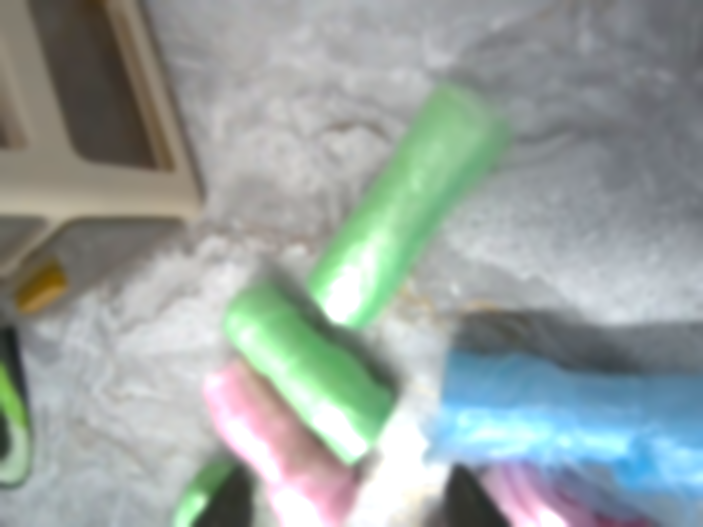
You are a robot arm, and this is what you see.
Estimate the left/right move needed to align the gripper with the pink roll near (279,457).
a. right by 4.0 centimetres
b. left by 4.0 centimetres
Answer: b.
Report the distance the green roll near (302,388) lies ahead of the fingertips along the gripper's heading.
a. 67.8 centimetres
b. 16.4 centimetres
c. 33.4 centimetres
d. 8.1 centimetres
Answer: d.
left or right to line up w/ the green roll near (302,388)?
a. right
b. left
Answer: b.
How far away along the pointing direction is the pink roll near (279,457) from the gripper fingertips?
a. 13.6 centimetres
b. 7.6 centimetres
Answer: b.
